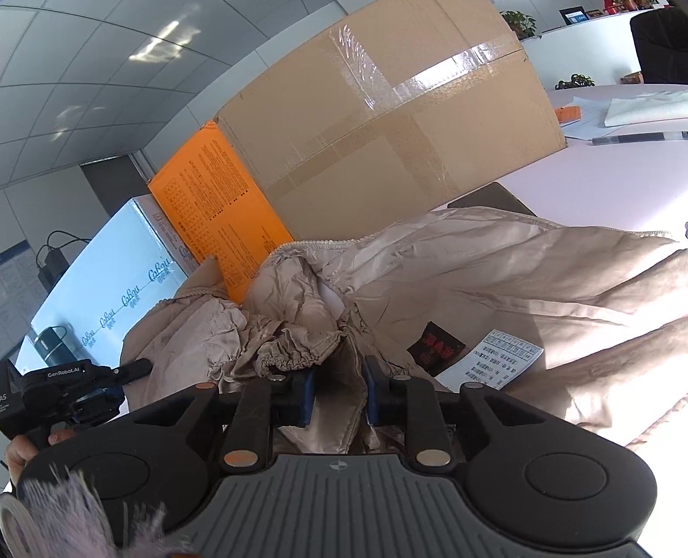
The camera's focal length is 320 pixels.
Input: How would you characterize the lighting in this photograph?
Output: The scene is brightly lit, with strong highlights on the fabric and table at the right.
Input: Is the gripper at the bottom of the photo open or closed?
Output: The gripper appears to be open, with a gap visible between its two fingers.
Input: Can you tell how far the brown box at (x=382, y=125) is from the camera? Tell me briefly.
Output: The brown box at (x=382, y=125) has a depth from the camera of 37.3 centimetres.
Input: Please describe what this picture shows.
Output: A gripper is positioned at a crumpled beige garment or fabric item on a white table, with boxes and an orange panel behind it in an indoor room.
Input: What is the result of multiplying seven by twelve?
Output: Eighty-four
